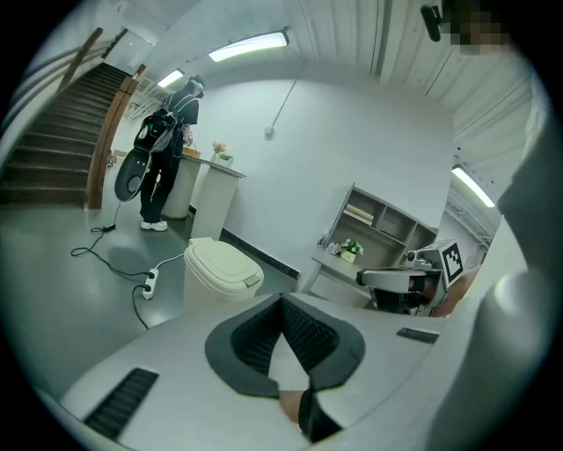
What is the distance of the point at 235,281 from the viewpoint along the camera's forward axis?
0.373 metres

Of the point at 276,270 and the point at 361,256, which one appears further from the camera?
the point at 276,270

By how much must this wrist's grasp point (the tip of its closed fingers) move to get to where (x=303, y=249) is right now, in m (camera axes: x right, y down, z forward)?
(0.204, 0.205, 1.231)

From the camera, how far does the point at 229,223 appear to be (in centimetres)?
161.9

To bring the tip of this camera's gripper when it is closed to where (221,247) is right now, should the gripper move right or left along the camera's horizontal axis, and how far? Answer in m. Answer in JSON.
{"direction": "left", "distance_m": 0.268}

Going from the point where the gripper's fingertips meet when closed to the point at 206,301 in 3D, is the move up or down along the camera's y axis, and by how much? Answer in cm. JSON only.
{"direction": "down", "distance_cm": 20.8}

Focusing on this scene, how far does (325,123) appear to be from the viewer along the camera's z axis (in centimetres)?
116.5

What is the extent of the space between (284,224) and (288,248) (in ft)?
0.875

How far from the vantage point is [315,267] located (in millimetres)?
893

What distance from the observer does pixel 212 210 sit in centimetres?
115.1

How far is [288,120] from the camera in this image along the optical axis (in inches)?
50.45

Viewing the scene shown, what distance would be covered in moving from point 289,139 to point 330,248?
1.204 meters

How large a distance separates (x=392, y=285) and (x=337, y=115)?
163.1 cm

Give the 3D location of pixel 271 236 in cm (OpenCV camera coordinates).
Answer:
(-12.3, 12.9, 144.5)

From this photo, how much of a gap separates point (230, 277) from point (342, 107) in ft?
5.896

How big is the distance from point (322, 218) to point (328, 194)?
0.239m

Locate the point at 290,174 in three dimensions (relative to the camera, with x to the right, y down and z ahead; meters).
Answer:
(0.085, -0.521, 1.325)

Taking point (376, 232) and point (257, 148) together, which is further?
point (257, 148)

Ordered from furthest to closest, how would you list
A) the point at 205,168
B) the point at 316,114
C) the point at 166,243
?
the point at 205,168
the point at 316,114
the point at 166,243

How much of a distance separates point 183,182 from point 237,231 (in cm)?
87.6

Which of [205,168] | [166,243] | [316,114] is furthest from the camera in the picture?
[205,168]

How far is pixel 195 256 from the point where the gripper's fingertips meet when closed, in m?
0.425

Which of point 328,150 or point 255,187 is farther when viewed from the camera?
point 255,187

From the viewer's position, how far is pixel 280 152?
1341 millimetres

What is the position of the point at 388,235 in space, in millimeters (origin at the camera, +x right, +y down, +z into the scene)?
(943, 97, 994)

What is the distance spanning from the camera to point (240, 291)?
36.7 centimetres

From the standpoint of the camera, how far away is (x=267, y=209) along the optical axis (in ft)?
4.705
